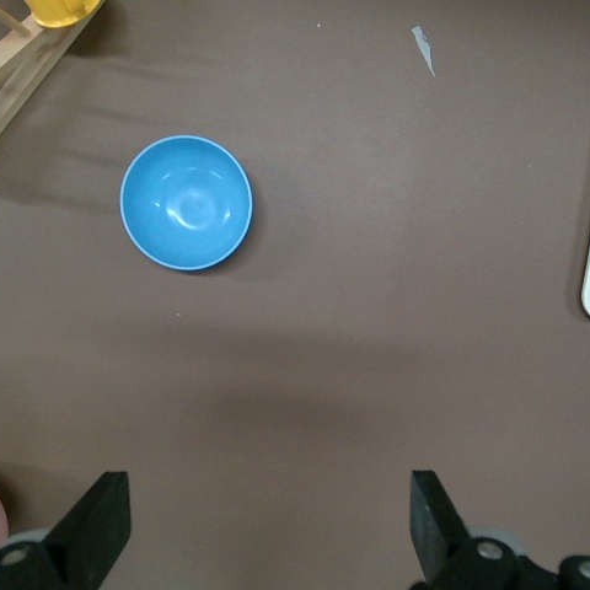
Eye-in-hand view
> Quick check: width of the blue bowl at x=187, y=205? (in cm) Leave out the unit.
13.4
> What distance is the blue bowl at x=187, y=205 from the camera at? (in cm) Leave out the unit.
52.0
